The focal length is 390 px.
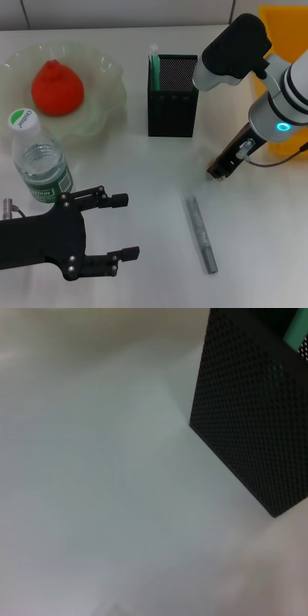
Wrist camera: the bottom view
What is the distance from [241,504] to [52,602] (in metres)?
0.110

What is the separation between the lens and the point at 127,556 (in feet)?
0.666

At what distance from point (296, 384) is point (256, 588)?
114 mm

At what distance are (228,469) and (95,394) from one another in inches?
3.55

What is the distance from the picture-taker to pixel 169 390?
23.5 cm

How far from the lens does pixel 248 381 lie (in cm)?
14.6

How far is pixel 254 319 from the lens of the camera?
12.3 cm

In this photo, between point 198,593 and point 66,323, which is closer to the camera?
point 198,593

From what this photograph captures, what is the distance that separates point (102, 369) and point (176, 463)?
3.02 inches

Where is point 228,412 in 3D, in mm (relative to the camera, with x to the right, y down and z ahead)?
(33, -22, 175)

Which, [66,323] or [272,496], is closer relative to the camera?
[272,496]

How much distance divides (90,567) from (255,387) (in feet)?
0.399

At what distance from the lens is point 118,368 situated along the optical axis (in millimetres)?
241

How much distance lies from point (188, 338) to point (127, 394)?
0.055 metres

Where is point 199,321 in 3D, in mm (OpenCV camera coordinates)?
(29, -90, 252)

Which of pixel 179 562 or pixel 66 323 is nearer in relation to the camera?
pixel 179 562

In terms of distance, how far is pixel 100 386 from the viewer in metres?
0.237

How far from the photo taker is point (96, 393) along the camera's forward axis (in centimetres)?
23.5

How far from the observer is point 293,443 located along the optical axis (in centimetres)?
14.8

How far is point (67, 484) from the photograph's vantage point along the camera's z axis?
21.6 cm

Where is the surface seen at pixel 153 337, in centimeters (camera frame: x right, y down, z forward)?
(-0.1, -7.9, 24.8)
